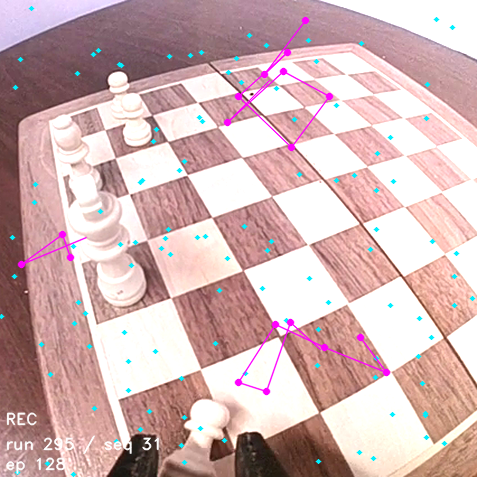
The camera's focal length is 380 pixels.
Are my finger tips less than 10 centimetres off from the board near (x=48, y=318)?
yes

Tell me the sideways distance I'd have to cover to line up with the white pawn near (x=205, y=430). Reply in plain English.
Should be 0.3 centimetres to the right.

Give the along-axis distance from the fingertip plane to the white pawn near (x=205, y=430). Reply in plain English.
Roughly 1.2 centimetres.

